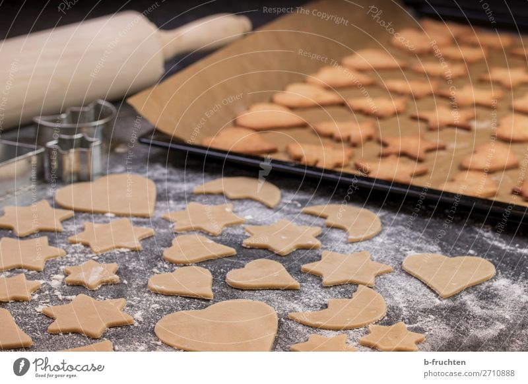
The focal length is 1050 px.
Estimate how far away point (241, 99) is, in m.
0.925
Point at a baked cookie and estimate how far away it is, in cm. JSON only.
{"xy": [239, 141], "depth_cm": 83.3}
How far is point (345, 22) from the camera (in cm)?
110.8
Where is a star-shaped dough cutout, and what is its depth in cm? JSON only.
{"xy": [88, 316], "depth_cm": 61.6}
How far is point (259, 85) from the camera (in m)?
0.954
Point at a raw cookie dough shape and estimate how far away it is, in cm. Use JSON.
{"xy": [221, 327], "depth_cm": 61.2}
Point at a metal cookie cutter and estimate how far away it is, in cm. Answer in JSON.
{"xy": [78, 123], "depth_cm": 88.8}
